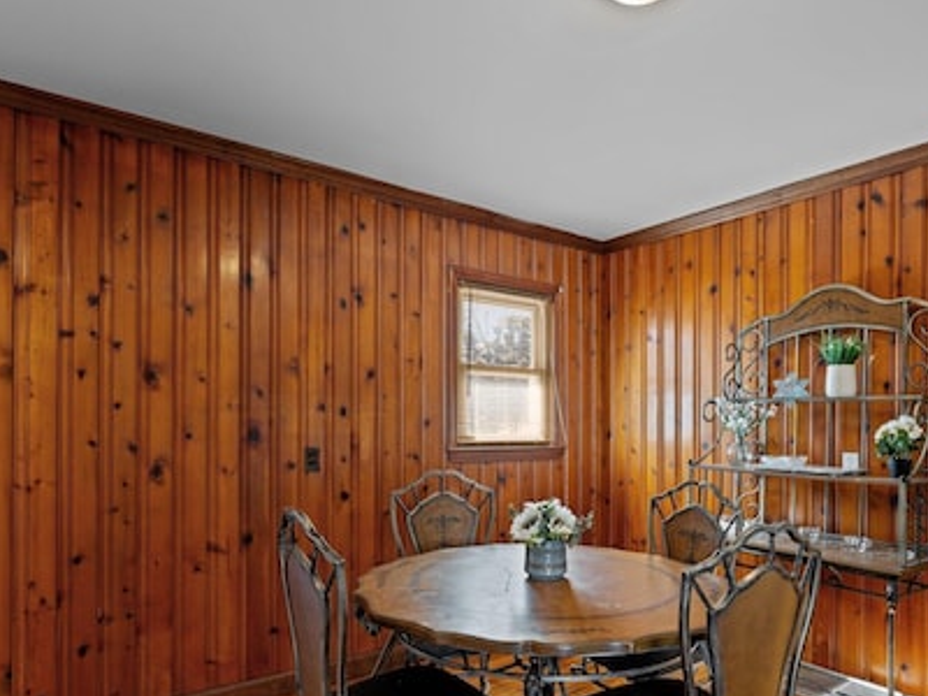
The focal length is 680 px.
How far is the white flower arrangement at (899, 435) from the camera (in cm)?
282.2
